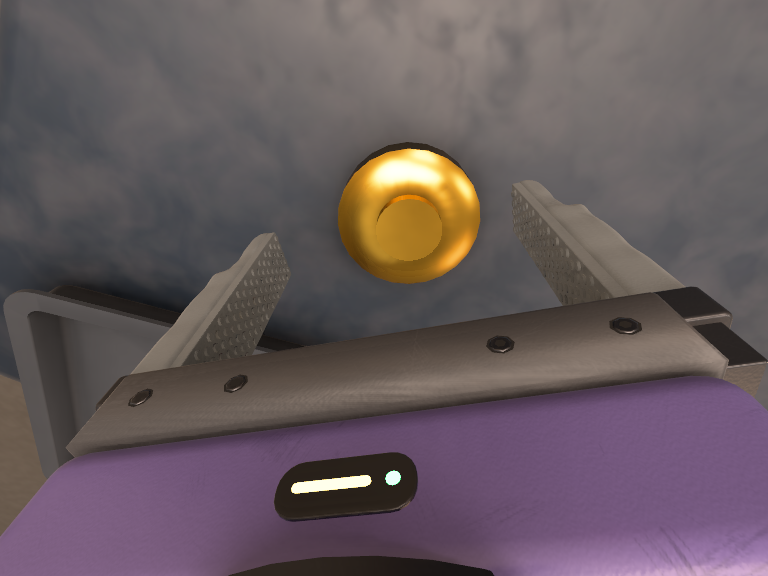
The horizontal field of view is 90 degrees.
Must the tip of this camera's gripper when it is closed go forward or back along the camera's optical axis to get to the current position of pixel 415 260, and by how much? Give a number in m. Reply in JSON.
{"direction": "forward", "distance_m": 0.068}

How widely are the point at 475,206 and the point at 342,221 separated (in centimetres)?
8.3

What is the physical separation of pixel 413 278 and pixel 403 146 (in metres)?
0.08

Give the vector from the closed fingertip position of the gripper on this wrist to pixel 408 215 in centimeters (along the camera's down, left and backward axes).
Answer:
(-1.6, -1.0, -4.4)

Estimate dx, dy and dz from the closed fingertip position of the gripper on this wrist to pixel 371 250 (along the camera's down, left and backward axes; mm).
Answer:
(2, 13, -65)

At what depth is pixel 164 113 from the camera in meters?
0.23

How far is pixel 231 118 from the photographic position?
23.5 centimetres

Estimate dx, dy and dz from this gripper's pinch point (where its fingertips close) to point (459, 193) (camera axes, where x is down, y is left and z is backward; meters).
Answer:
(-0.029, -0.040, -0.045)

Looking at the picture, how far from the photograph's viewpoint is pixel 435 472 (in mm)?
49

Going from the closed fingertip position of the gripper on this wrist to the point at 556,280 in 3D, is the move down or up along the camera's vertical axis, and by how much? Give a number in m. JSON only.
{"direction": "down", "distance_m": 0.024}

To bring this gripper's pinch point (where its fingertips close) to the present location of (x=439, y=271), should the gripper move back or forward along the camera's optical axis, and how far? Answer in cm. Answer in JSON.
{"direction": "forward", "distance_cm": 7.5}

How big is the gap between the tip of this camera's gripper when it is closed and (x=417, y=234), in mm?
53

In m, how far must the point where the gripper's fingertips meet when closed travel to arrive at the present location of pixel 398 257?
0.06

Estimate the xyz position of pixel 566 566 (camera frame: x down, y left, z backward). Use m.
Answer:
(0.028, -0.018, -0.038)

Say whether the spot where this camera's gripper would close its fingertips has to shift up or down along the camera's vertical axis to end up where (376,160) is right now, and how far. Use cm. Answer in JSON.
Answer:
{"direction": "up", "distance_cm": 4.8}

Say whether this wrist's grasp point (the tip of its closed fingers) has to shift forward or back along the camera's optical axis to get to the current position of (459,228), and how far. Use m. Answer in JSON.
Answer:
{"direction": "forward", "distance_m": 0.056}

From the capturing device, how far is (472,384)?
6.2cm

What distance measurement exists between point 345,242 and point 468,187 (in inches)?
3.31

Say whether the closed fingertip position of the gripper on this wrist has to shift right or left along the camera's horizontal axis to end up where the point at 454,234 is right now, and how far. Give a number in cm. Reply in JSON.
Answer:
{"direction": "right", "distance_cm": 3.9}

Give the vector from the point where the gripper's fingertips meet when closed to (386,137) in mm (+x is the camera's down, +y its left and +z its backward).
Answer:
(-66, 3, -54)
